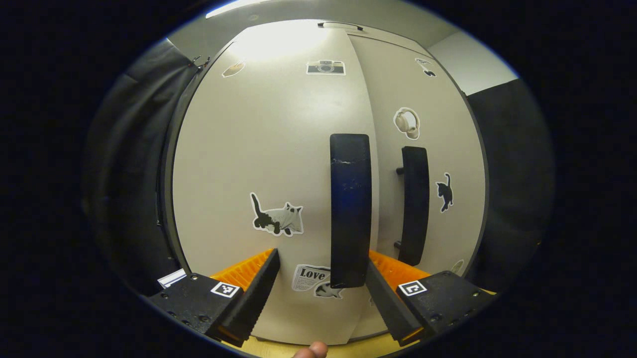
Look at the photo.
How far into the scene is the spot at pixel [199, 134], counting from the camera, in cm?
Answer:
That's 15.2 cm.
Tell me how far into the scene the spot at pixel [312, 266] sits, measured from the camera. I need it in cm.
Answer:
Close to 14.1 cm.
Depth reading at the spot at pixel [287, 174], in cm?
Answer:
It's 14.8 cm away.
Can you tell how far the spot at pixel [259, 211] is from the camera, in cm?
Answer:
The spot at pixel [259, 211] sits about 14.5 cm away.
